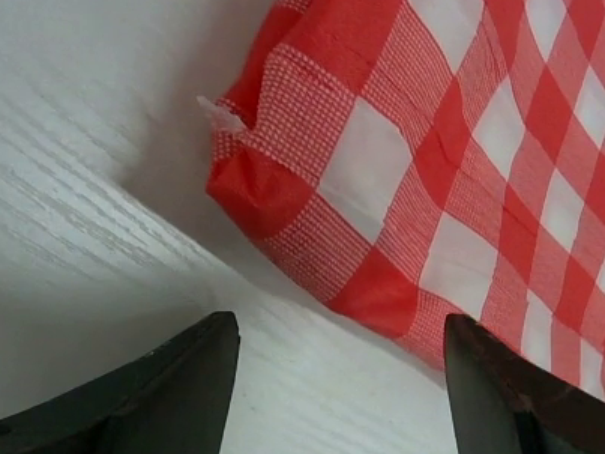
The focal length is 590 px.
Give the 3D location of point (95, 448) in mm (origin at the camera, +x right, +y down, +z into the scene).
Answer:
(-25, 27, 74)

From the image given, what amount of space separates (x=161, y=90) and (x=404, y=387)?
0.129m

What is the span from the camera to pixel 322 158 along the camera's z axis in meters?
0.138

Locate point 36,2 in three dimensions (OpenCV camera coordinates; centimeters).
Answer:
(-5.4, -4.6, 12.9)

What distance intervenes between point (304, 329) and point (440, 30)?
0.308 ft

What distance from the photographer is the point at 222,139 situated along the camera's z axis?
0.440 feet

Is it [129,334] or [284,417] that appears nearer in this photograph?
[129,334]

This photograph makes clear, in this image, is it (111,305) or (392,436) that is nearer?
(111,305)

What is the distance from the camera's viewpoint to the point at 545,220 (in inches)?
9.26

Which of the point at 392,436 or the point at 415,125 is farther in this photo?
the point at 392,436

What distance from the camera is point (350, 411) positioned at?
0.191 meters

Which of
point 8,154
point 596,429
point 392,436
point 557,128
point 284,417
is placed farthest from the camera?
point 557,128

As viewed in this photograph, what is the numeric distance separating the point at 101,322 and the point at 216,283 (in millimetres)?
31

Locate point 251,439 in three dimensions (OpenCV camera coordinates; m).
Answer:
(-0.015, 0.061, 0.168)

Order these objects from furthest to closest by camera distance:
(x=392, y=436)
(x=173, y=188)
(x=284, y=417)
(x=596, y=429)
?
1. (x=392, y=436)
2. (x=284, y=417)
3. (x=173, y=188)
4. (x=596, y=429)

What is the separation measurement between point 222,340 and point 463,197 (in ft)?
0.327

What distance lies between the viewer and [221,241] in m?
0.158

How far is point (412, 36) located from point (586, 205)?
15.7cm

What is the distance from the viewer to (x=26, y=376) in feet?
0.431

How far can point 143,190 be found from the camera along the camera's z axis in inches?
5.69

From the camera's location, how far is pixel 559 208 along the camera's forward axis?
0.800 ft

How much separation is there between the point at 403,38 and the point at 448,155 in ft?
0.146

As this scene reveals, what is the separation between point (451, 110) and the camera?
0.173m
